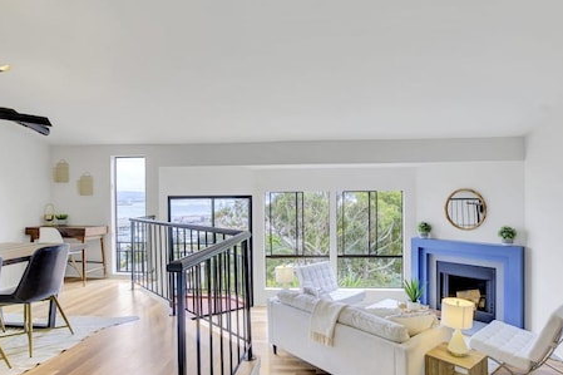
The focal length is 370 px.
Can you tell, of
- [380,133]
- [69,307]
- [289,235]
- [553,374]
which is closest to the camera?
[553,374]

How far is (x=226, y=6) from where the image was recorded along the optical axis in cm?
290

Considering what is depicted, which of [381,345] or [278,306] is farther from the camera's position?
[278,306]

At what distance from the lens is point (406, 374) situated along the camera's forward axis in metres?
2.92

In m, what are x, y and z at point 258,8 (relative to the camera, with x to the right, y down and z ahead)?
(-0.16, -1.34, 2.88)

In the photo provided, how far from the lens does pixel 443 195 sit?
5.89 meters

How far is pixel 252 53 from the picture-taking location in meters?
3.50

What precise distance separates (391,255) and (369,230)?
59 cm

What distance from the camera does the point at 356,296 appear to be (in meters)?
5.84

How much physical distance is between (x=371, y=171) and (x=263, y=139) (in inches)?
81.5

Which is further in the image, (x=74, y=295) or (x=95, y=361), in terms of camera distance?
(x=74, y=295)

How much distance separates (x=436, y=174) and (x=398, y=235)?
1249mm

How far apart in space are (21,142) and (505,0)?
650 centimetres

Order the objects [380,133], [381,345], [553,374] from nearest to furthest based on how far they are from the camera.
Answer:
[381,345] → [553,374] → [380,133]

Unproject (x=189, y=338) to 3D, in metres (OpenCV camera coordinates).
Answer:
(-0.74, 1.23, 3.01)

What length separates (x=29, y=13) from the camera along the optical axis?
3.17 metres

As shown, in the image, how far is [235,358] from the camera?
2.64m

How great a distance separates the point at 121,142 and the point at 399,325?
5.09 meters

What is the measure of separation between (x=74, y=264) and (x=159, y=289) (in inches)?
76.3

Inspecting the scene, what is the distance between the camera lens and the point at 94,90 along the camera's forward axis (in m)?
4.47

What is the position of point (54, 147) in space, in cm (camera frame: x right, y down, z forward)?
(-379, -66, 649)

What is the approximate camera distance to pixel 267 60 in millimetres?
3607

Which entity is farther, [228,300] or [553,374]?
[553,374]
